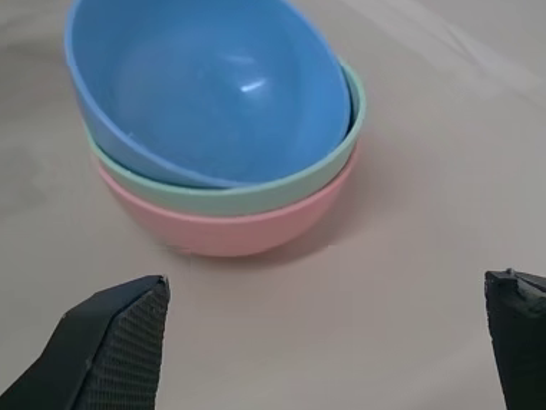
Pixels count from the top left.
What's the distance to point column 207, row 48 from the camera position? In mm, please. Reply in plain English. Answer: The distance from the camera to point column 207, row 48 is 310mm.
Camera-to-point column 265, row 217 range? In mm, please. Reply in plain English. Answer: The camera is separated from point column 265, row 217 by 245mm.
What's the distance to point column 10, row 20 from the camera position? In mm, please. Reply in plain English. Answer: Looking through the camera, point column 10, row 20 is about 441mm away.
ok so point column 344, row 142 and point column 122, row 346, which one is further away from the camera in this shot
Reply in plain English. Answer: Ranking point column 344, row 142 and point column 122, row 346 by depth, the farther comes out as point column 344, row 142.
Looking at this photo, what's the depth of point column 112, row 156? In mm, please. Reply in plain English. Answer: The depth of point column 112, row 156 is 250mm.
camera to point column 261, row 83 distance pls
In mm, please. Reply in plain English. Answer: Point column 261, row 83 appears at a camera distance of 312mm.
